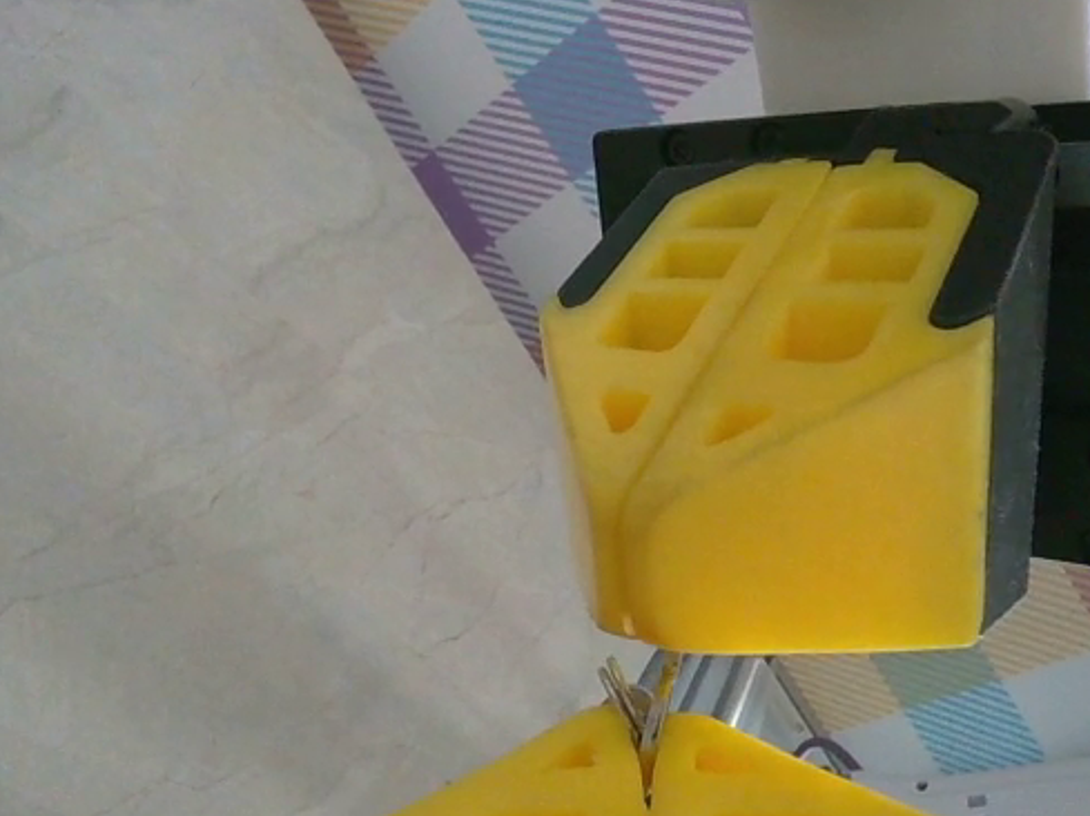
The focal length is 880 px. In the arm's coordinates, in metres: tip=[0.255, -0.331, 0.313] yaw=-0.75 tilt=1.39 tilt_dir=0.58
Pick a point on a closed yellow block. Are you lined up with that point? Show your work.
Closed yellow block: pixel (803, 409)
Going straight down, the gripper lands at: (650, 764)
Offset right in the picture ≈ -0.021 m (as if seen from straight overhead; perspective puts the point's pixel right of the landing spot)
Offset up in the picture ≈ 0.013 m
Picture right, in the arm's axes = (cos(yaw), sin(yaw)) = (cos(-0.75), sin(-0.75)) = (0.732, -0.682)
Picture up, in the arm's axes = (-sin(yaw), cos(yaw)) = (0.682, 0.732)
Move = offset right · picture right + offset up · picture up = -0.021 · (0.732, -0.682) + 0.013 · (0.682, 0.732) = (-0.007, 0.024) m
New position = tip + move = (0.255, -0.331) + (-0.007, 0.024) = (0.248, -0.307) m
Length of the move = √((-0.007)² + 0.024²) = 0.025 m
Lined up (within 0.02 m)? 0.025 ≥ 0.02, so no
